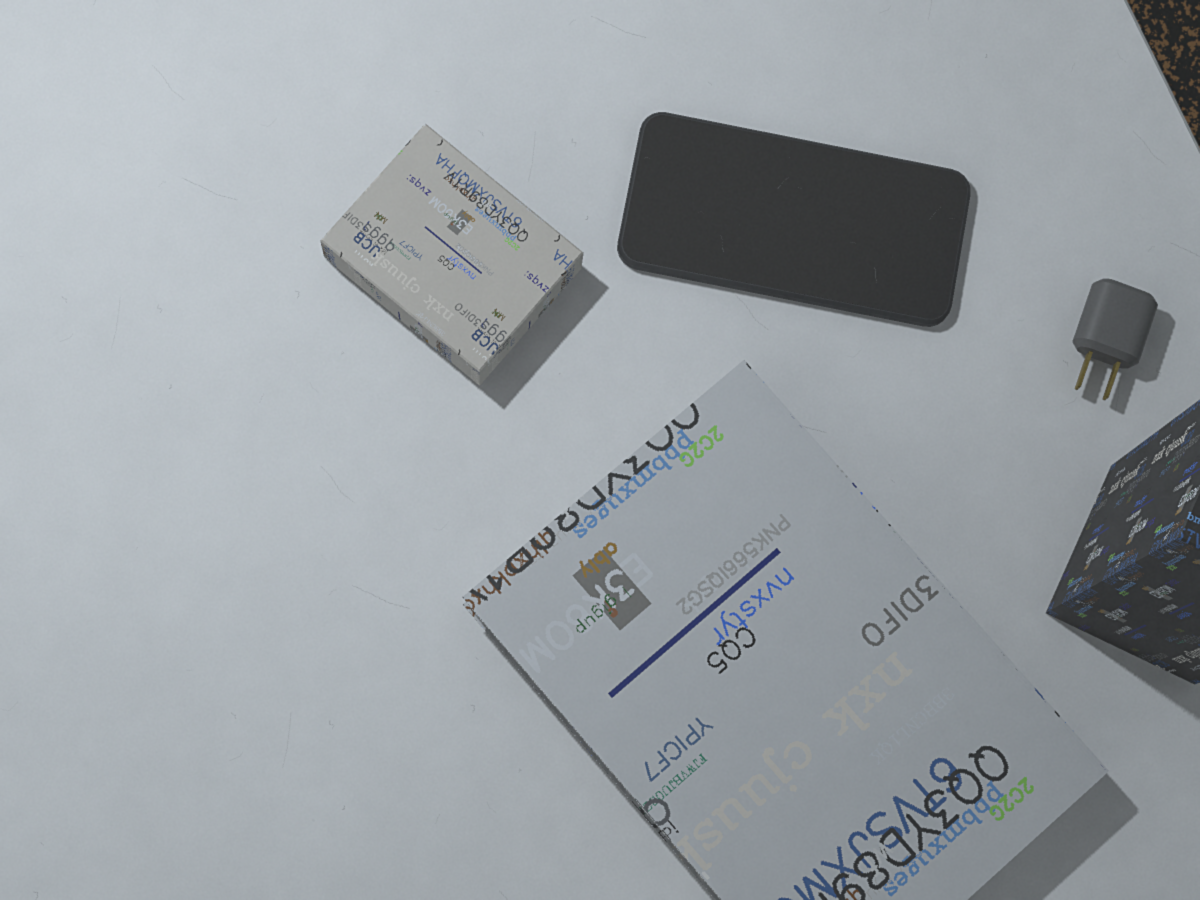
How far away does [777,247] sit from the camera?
107.1 centimetres

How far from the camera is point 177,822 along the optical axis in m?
1.021

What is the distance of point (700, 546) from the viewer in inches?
40.49

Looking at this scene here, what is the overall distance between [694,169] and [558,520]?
6.65 inches

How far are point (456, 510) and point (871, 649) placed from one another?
0.184 metres

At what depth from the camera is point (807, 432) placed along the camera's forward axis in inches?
40.98

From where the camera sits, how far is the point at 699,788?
1.009 metres

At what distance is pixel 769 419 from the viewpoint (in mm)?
1040

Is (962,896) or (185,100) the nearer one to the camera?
(962,896)

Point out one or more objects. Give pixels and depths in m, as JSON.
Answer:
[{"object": "charger", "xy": [1113, 327], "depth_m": 1.061}, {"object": "book", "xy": [780, 670], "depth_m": 1.020}]

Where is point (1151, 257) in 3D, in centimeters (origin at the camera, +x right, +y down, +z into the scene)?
(24.2, -8.4, 108.7)

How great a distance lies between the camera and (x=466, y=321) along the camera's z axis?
103.9 cm

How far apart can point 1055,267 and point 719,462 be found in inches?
7.02

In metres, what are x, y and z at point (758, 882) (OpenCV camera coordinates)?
(0.064, 0.175, 1.003)

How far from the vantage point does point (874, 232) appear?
1.075 meters

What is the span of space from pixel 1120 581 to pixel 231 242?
1.322 ft
